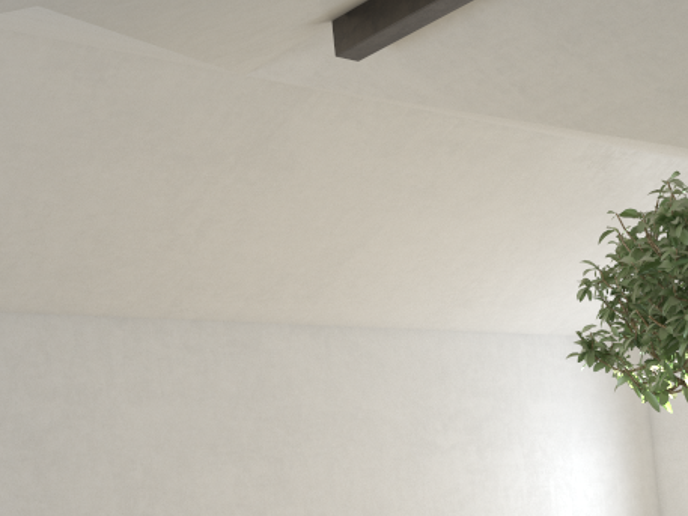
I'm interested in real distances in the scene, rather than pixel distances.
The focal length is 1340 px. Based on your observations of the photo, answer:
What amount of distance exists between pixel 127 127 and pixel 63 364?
214 cm

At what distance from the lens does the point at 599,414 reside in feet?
41.3

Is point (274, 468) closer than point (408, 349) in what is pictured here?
Yes

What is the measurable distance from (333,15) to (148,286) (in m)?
3.16

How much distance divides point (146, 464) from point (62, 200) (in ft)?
7.03

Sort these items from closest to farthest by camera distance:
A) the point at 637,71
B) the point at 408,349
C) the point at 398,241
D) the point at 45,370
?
the point at 637,71, the point at 45,370, the point at 398,241, the point at 408,349

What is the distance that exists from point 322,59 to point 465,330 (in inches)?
181

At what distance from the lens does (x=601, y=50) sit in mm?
6922

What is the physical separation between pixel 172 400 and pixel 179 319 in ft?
2.00

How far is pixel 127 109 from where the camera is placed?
791 cm

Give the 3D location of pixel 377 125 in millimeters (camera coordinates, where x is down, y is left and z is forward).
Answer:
(-819, -220, 8740)

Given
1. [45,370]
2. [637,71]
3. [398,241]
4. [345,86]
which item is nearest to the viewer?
[637,71]

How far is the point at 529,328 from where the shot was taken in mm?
12120

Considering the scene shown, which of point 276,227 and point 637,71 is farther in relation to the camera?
point 276,227

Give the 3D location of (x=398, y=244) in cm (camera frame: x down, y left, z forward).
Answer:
(-10, -40, 1010)

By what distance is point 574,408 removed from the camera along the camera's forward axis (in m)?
12.4

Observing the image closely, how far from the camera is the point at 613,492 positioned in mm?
12457

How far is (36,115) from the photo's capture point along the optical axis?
25.4ft

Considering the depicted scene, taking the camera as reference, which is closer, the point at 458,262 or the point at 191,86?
the point at 191,86

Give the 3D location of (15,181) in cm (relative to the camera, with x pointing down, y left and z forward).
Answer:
(-41, 185, 817)

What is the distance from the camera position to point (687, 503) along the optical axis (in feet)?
41.2

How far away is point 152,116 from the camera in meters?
8.03

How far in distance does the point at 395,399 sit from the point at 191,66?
4.16 m
